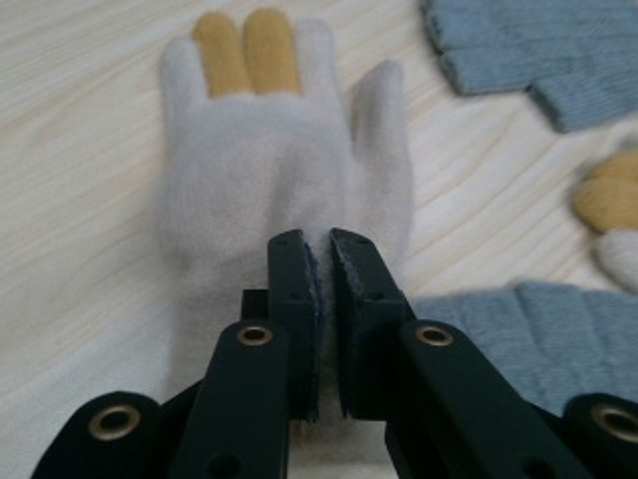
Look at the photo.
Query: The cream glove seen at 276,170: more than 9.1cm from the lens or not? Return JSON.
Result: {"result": true}
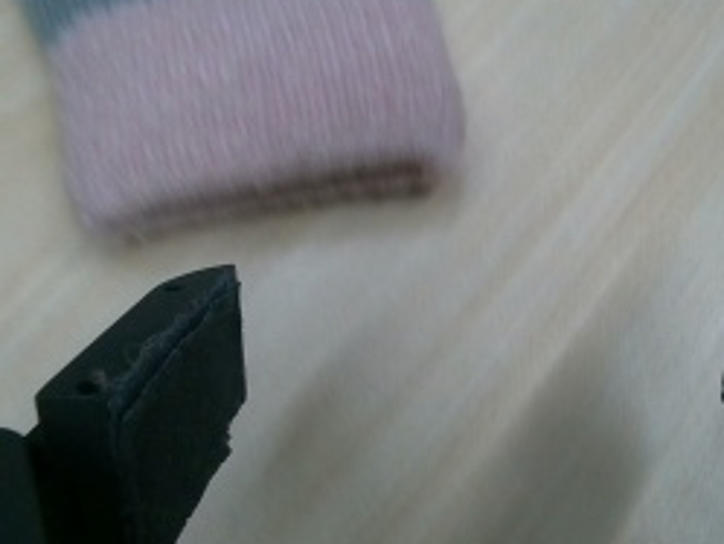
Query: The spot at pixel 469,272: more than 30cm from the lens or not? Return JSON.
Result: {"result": false}
